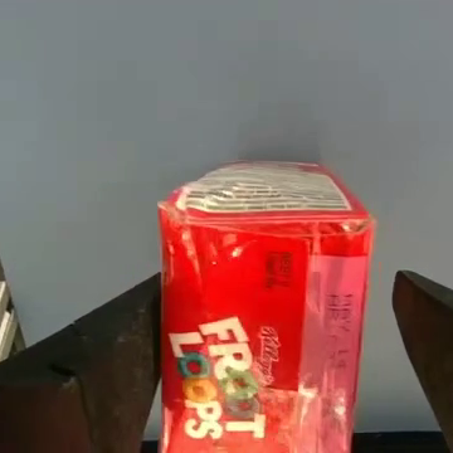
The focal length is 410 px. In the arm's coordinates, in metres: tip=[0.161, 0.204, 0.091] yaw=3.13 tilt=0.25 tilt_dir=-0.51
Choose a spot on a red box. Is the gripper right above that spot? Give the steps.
Red box: at (261, 313)
Going straight down, the gripper lands at: (292, 292)
Error right in the picture ≈ -0.002 m
Error up in the picture ≈ 0.008 m (measured parallel to the ground, though from here the point appears below the landing spot)
Picture right, in the arm's axes = (cos(yaw), sin(yaw)) = (cos(3.13), sin(3.13)) = (-1.000, 0.012)
Picture up, in the arm's axes = (-sin(yaw), cos(yaw)) = (-0.012, -1.000)
Move = error right * picture right + error up * picture up = -0.002 * (-1.000, 0.012) + 0.008 * (-0.012, -1.000) = (0.002, -0.008) m
New position = tip + move = (0.161, 0.204) + (0.002, -0.008) = (0.163, 0.196) m
Length of the move = sqrt(0.002^2 + (-0.008)^2) = 0.008 m
Lined up (within 0.02 m)? 0.008 < 0.02, so yes
